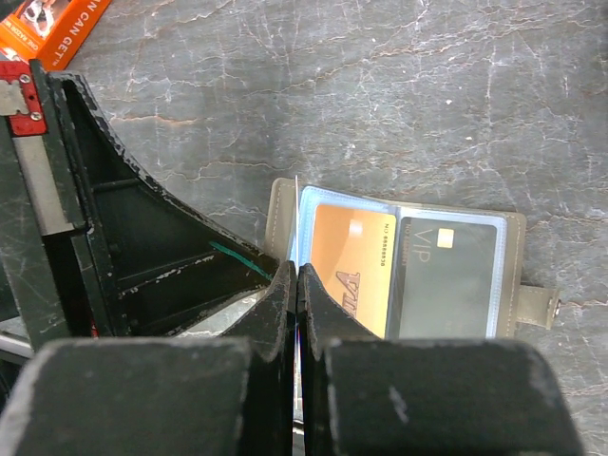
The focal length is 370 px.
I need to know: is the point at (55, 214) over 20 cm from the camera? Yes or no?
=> no
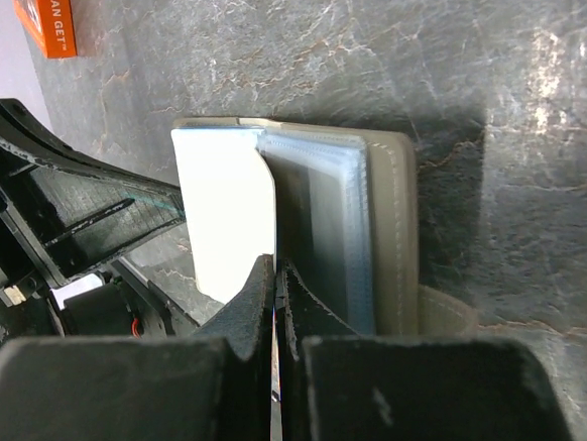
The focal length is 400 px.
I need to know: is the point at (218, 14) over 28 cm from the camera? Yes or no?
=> no
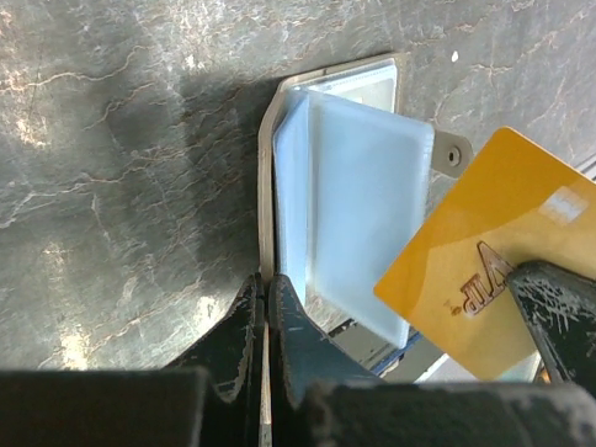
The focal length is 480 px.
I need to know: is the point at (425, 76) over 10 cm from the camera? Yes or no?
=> yes
